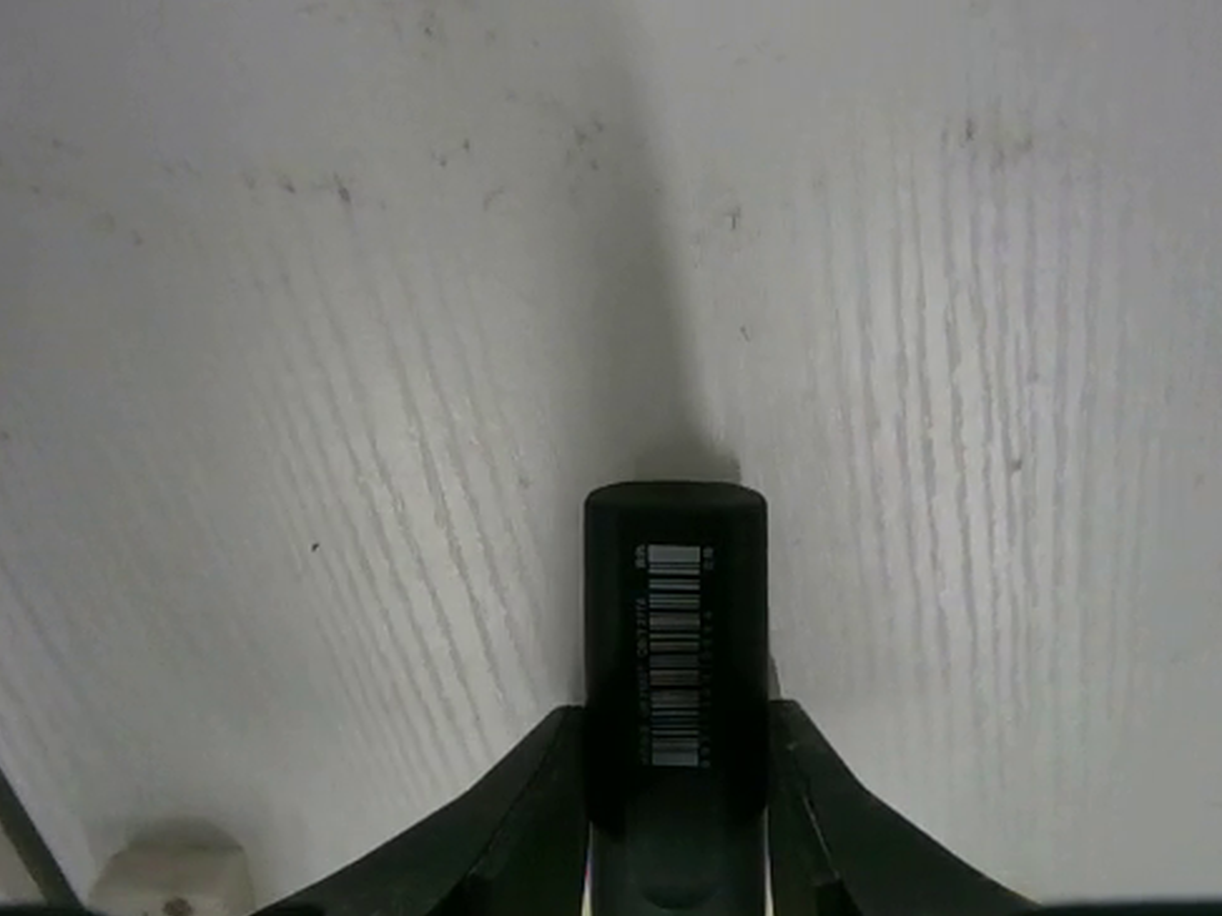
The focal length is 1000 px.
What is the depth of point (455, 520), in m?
0.138
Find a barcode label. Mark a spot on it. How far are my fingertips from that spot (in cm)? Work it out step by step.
Where the fingertips would meet: pixel (680, 725), depth ≈ 14.9 cm
Barcode label: pixel (673, 596), depth ≈ 12.8 cm
Ahead = object depth − fingertip depth = 12.8 − 14.9 = -2.1 cm
Right of the fingertips ≈ 0.0 cm
Down from the fingertips ≈ -1.9 cm
Total distance = √(ahead² + right² + down²) = √((-2.1)² + 0.0² + (-1.9)²) = 2.8 cm
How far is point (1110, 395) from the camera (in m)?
0.134
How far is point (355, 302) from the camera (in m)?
0.125
